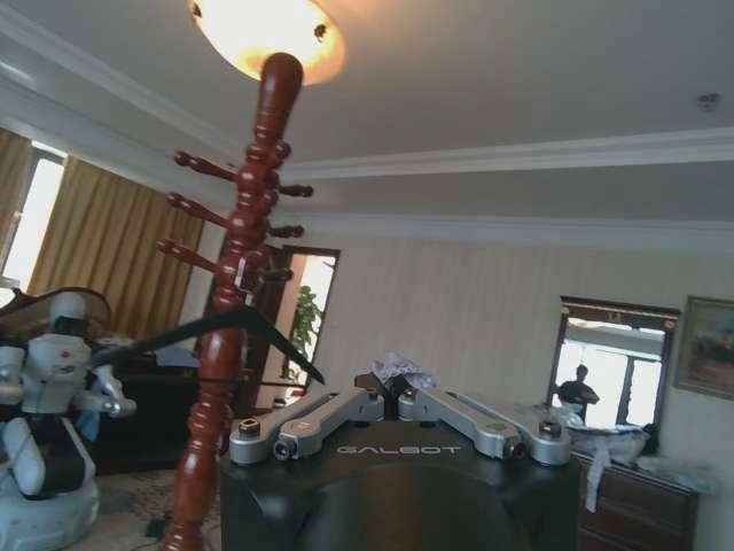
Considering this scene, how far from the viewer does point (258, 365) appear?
536.2 centimetres

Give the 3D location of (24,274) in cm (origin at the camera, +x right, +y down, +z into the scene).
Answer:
(-315.3, -3.5, 416.7)

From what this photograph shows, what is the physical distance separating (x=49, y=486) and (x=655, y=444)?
10.955ft

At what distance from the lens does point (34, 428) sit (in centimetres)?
217.2

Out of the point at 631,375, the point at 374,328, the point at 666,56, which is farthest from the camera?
the point at 374,328

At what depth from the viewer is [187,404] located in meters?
3.45

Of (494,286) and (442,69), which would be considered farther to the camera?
(494,286)

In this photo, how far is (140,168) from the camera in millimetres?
4064

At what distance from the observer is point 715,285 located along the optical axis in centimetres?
290.1

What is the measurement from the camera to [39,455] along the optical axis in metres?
1.98

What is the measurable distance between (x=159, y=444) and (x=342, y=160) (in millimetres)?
2677

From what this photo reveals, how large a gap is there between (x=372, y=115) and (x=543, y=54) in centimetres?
116.0

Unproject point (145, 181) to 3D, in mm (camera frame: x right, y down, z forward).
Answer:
(-2086, -933, 4307)

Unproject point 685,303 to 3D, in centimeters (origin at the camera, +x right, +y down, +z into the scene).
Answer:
(215.9, 16.7, 296.5)

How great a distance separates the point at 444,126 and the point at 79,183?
348.5cm

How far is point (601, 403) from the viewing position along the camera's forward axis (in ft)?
10.12

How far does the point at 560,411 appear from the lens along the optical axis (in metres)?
3.14

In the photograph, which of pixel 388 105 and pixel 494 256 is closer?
pixel 388 105

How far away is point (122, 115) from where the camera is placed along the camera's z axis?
11.122 feet

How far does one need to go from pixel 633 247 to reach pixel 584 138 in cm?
114.3

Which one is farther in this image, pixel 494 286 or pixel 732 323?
pixel 494 286

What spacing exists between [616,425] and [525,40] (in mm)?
2433

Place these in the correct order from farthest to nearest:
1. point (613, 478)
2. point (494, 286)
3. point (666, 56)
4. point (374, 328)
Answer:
1. point (374, 328)
2. point (494, 286)
3. point (613, 478)
4. point (666, 56)
